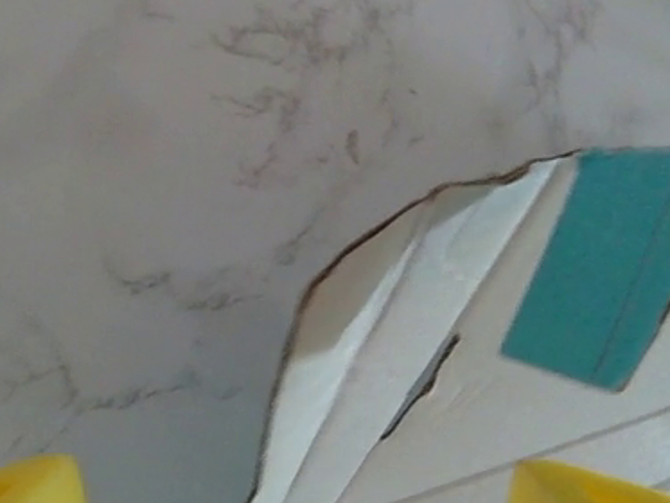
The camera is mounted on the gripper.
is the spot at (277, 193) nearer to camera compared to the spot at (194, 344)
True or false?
false
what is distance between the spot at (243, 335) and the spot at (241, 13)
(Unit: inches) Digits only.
5.0
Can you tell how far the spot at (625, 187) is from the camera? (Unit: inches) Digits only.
4.2
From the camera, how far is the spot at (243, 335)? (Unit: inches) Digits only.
8.3
